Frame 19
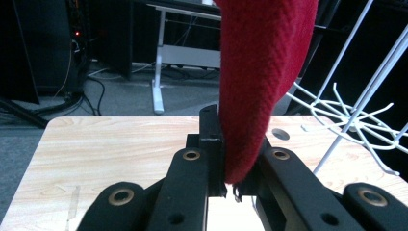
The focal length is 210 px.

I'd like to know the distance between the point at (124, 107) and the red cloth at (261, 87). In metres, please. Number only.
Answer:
1.54
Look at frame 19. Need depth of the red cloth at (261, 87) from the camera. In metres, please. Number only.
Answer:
0.06
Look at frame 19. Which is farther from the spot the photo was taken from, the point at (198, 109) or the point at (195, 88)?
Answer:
point at (195, 88)
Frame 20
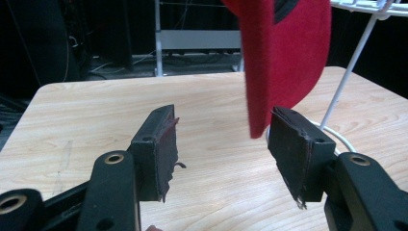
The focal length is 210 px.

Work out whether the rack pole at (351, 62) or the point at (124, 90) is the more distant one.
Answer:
point at (124, 90)
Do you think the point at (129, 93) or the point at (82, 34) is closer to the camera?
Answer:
point at (129, 93)
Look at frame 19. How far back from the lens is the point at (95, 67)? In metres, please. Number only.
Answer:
1.86
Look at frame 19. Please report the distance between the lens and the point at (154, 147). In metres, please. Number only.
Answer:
0.43
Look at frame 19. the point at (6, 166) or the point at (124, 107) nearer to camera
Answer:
point at (6, 166)
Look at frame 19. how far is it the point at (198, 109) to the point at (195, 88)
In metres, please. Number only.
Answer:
0.36
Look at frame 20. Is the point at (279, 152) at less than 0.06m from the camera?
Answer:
no
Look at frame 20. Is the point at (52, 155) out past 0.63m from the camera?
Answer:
no
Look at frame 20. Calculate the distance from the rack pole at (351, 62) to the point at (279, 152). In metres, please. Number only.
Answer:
0.22
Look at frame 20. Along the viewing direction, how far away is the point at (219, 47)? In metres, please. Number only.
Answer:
1.76
